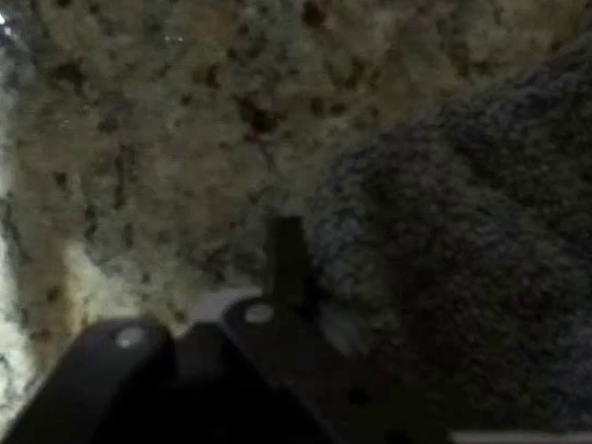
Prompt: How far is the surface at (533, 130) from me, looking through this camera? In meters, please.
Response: It's about 0.158 meters away.

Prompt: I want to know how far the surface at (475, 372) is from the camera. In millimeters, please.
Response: It's 156 millimeters away.

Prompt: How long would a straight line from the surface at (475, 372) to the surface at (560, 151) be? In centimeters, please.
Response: 4.7 centimeters or so.

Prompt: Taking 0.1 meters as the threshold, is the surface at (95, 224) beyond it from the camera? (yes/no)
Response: Yes.

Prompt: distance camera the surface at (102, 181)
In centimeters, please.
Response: Estimated at 17.6 centimeters.

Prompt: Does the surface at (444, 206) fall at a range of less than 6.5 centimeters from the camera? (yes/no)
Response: No.

